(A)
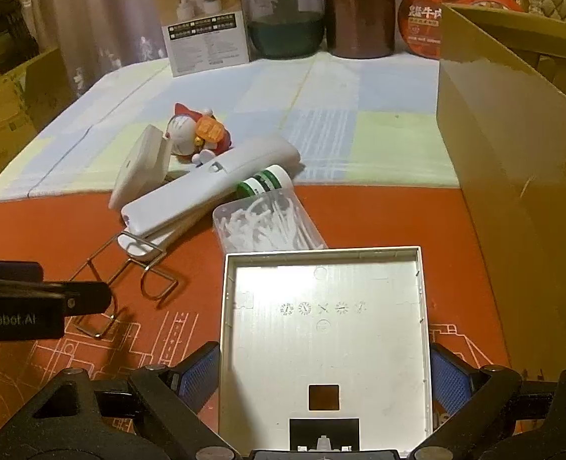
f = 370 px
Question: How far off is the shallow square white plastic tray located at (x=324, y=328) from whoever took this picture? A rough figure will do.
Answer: Its depth is about 14cm.

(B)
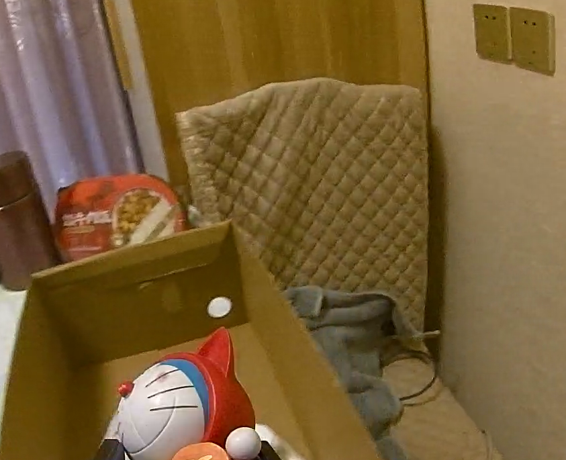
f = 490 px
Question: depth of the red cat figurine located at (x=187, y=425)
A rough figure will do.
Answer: Roughly 12cm.

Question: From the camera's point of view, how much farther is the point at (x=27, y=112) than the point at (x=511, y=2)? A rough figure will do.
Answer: The point at (x=27, y=112) sits 75cm further back.

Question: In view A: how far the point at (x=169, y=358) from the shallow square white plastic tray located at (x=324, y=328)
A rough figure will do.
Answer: Close to 11cm.

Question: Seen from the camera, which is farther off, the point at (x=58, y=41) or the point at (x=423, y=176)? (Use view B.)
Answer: The point at (x=58, y=41), I'd say.

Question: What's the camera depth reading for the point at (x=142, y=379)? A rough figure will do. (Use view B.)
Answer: I'd say 13cm.

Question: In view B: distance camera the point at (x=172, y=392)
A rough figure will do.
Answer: It's roughly 12cm from the lens.

